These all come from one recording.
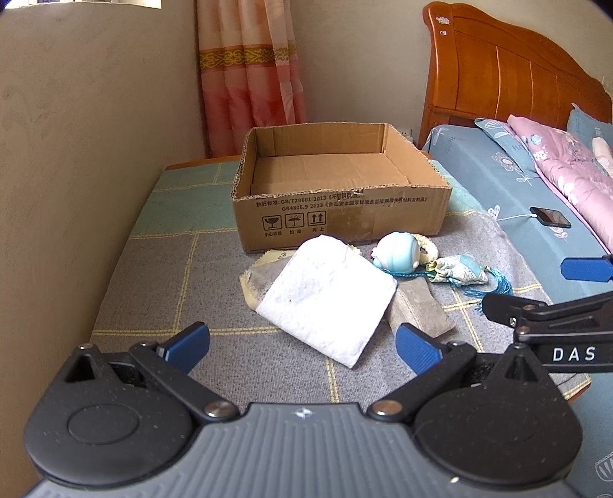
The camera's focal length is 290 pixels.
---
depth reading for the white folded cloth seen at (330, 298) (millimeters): 262
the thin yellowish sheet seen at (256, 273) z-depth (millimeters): 276
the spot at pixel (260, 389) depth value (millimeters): 226
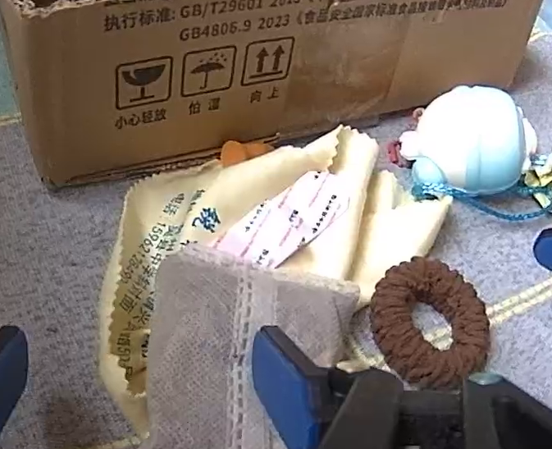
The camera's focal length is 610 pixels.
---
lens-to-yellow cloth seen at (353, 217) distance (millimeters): 228
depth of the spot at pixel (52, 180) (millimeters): 217
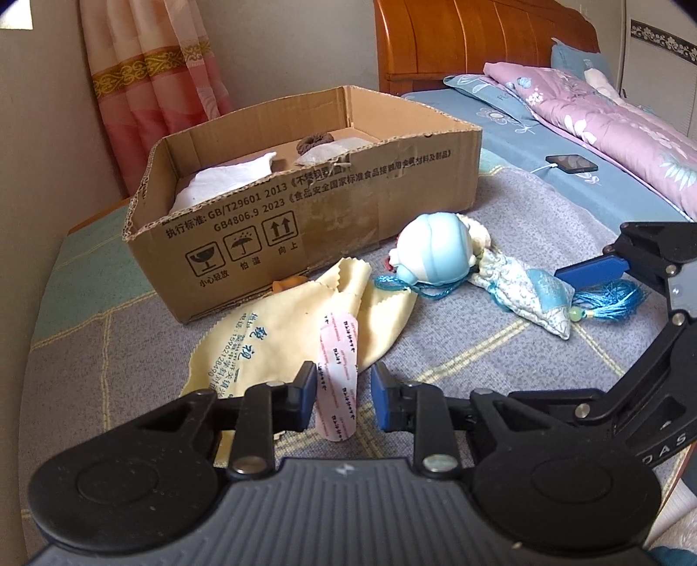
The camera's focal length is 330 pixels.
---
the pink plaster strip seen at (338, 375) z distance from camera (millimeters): 154
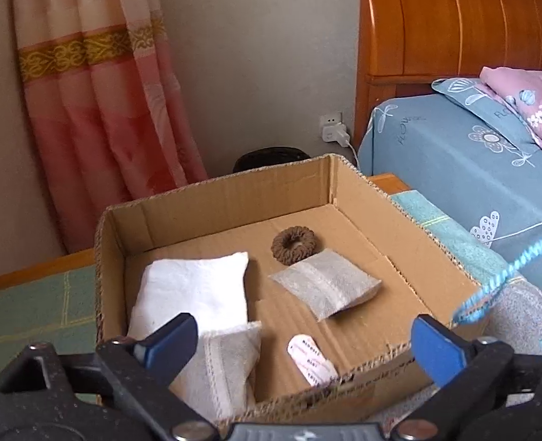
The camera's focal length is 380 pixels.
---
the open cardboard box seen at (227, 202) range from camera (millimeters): 404
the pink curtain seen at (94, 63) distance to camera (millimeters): 642
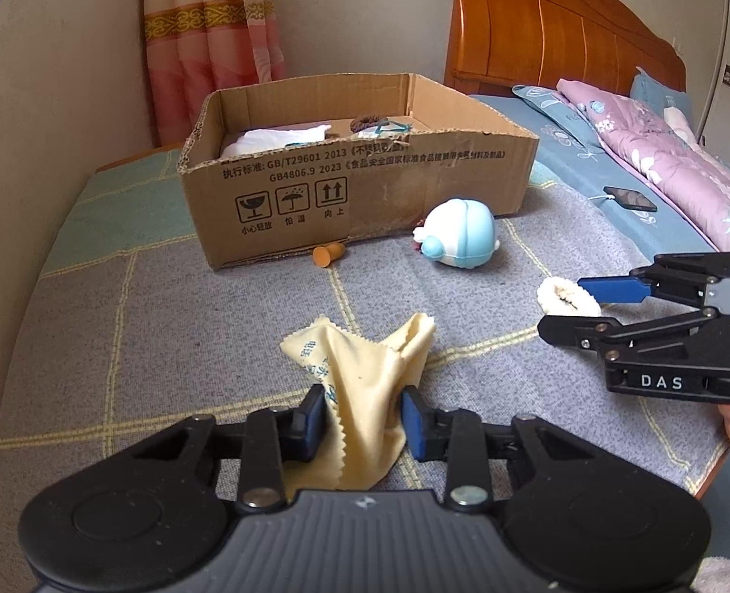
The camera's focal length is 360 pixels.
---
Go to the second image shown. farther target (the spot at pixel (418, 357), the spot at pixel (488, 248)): spot at pixel (488, 248)
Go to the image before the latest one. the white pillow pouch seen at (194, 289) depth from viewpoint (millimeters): 332
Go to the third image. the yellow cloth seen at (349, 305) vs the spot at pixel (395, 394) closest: spot at pixel (395, 394)
